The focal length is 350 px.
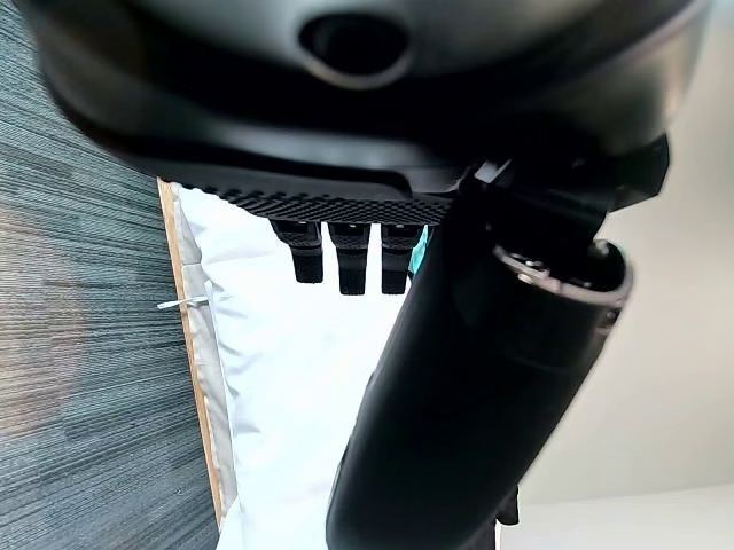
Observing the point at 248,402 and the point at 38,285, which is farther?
the point at 38,285

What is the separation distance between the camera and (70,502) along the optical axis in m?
0.63

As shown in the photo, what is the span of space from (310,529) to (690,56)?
55.5 cm

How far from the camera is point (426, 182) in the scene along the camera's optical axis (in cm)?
5.8

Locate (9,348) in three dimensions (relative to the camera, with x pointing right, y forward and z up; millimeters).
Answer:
(-647, 592, -104)

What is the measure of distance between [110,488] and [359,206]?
3.033 feet

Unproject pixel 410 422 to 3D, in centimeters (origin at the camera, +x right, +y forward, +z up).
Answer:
(0.5, 6.9, -2.7)

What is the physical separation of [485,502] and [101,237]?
98.2 cm

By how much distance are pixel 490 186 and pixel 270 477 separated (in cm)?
52.6

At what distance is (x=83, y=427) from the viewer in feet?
2.21

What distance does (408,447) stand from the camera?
0.07 metres

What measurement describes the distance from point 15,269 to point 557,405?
0.90 m

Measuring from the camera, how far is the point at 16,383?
0.59m

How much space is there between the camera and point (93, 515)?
2.149 ft

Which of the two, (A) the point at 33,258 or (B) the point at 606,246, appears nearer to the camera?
(B) the point at 606,246

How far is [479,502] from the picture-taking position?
7.3 cm

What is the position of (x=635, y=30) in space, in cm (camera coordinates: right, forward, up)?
(3.1, 4.2, 3.1)

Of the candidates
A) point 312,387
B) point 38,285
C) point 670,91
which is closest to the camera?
point 670,91

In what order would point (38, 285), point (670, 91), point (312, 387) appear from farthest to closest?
1. point (38, 285)
2. point (312, 387)
3. point (670, 91)

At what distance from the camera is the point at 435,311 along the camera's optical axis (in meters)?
0.06

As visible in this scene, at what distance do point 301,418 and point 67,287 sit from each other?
23.80 inches

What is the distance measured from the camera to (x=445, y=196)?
0.06 m
